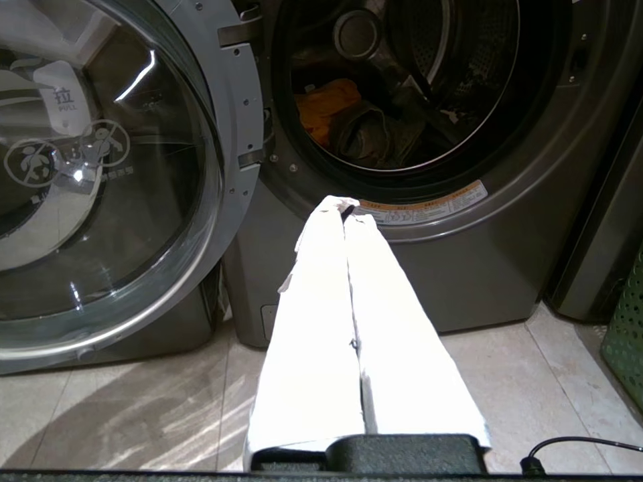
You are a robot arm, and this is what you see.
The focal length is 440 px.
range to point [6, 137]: 430 mm
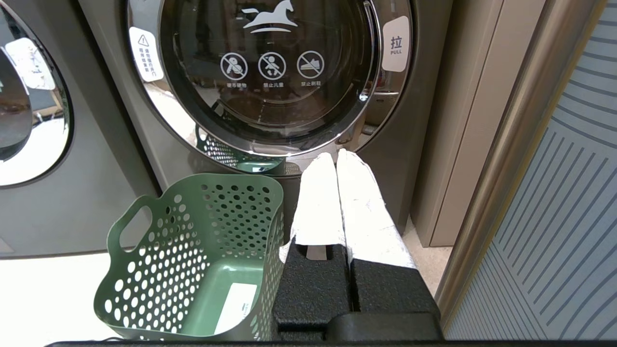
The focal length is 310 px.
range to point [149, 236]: 663 mm
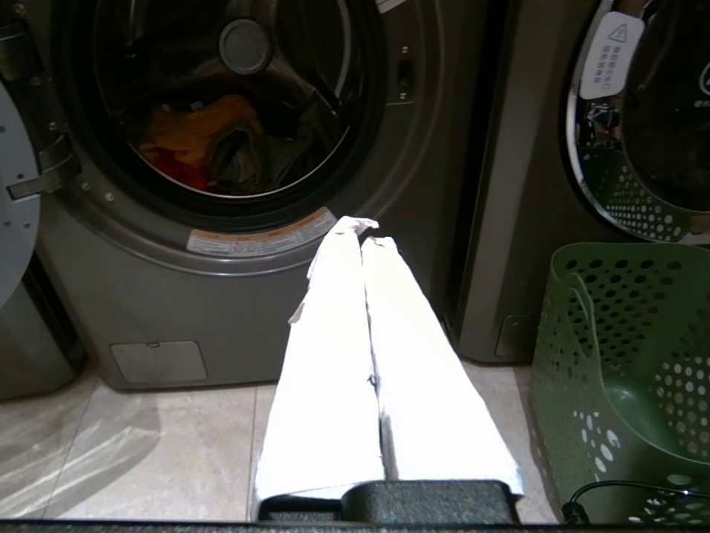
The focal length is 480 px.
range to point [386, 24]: 629 mm
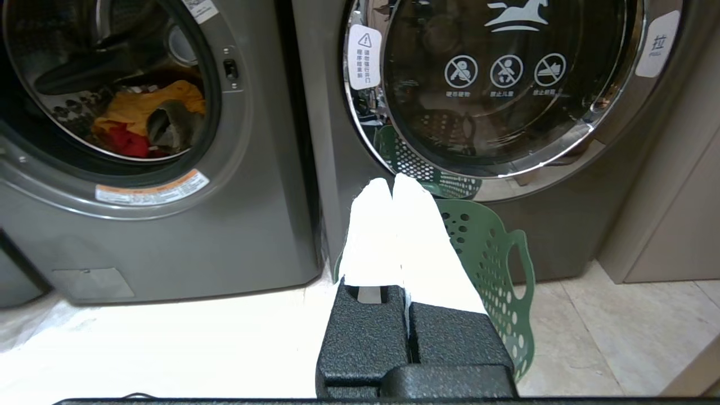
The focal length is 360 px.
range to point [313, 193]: 824 mm
